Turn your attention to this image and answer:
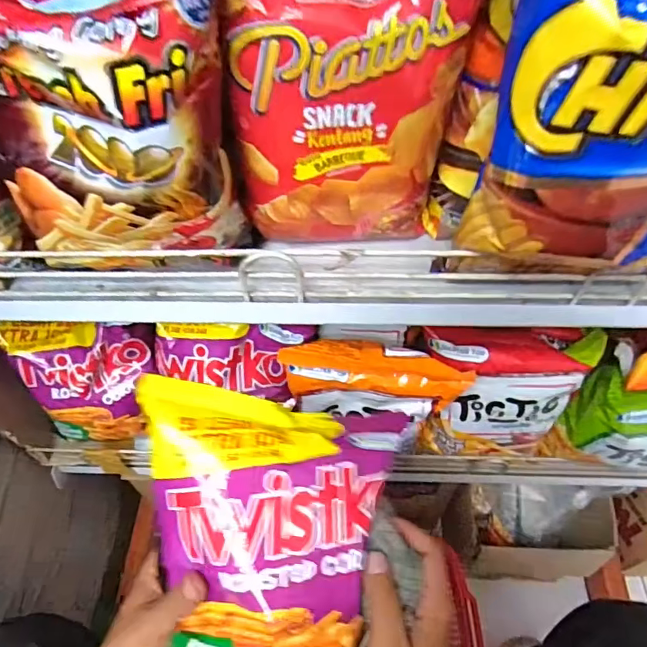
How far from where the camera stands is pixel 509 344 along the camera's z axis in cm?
46.7

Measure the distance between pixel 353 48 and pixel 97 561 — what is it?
0.76 metres

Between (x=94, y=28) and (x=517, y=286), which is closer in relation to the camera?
(x=94, y=28)

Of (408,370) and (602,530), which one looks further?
(602,530)

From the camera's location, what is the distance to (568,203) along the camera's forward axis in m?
0.27

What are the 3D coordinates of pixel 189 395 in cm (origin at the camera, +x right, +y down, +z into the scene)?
(-8.9, 5.0, 31.2)

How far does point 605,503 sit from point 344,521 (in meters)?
0.65

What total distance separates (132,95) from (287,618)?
0.996 ft

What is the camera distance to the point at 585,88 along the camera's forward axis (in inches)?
9.12

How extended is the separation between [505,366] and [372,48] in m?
0.30

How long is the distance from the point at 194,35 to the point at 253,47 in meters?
0.04

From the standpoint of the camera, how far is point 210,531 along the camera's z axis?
0.948 feet

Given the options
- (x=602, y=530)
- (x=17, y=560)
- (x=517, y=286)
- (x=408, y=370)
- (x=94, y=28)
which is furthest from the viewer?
(x=602, y=530)

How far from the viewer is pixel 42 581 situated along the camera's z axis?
58.3 cm

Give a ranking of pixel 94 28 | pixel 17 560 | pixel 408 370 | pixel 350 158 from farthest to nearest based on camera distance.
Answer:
pixel 17 560
pixel 408 370
pixel 350 158
pixel 94 28

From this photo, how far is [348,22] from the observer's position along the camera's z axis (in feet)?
0.88

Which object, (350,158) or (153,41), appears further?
(350,158)

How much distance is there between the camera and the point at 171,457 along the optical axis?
302 mm

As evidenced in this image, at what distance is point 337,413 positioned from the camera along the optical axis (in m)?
0.48

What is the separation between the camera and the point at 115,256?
33.7 centimetres

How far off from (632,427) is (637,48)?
1.106 ft

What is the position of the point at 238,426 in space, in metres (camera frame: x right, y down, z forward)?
(-0.058, 0.072, 0.321)

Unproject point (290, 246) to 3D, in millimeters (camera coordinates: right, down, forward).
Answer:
(-27, -57, 405)
